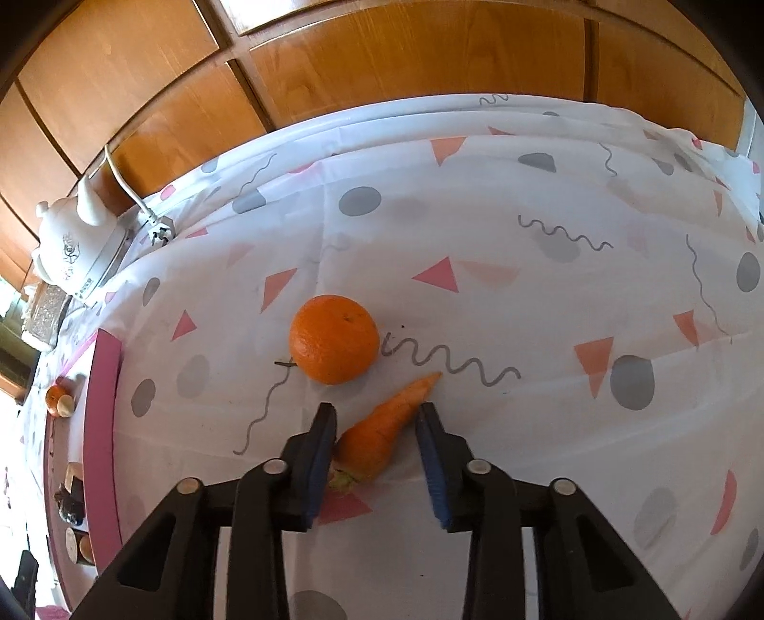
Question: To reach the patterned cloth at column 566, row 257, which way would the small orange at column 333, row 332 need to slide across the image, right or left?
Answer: right

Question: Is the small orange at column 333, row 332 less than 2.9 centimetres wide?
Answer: nope

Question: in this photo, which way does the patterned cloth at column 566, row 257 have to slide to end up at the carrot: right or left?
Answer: left

